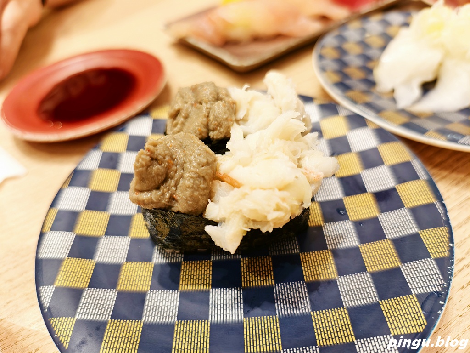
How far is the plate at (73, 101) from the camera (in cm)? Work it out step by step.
Edges: (3, 121), (164, 68)
Actual size ≈ 10.8 cm
Size in pixels = √((164 − 3)² + (121 − 68)²) = 169 px
Focal length ≈ 310 px
Depth = focal length × actual size / size in pixels = 310 × 10.8 / 169 = 19.8 cm
